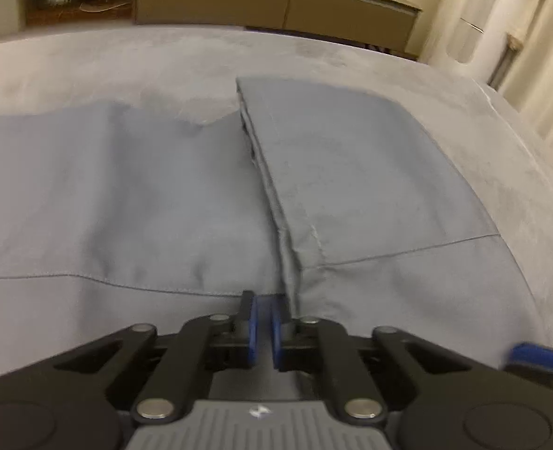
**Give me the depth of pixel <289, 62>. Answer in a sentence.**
From where the picture was taken, pixel <289, 62> is about 13.3 inches away.

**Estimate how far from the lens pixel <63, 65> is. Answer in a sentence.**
From where the picture was taken, pixel <63, 65> is about 10.2 inches away.

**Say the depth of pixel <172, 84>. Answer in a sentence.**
The distance from the camera to pixel <172, 84> comes out to 10.3 inches.

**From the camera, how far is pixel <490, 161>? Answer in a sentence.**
Seen from the camera, pixel <490, 161> lies at a depth of 12.1 inches.

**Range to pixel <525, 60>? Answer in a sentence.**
Seen from the camera, pixel <525, 60> lies at a depth of 49.9 inches.

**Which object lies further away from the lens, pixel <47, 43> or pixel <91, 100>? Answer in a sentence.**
Comparing pixel <91, 100> and pixel <47, 43>, the more distant object is pixel <47, 43>.

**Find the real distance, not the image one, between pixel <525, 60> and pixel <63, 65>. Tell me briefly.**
Straight-line distance, pixel <525, 60> to pixel <63, 65>: 73.4 inches.

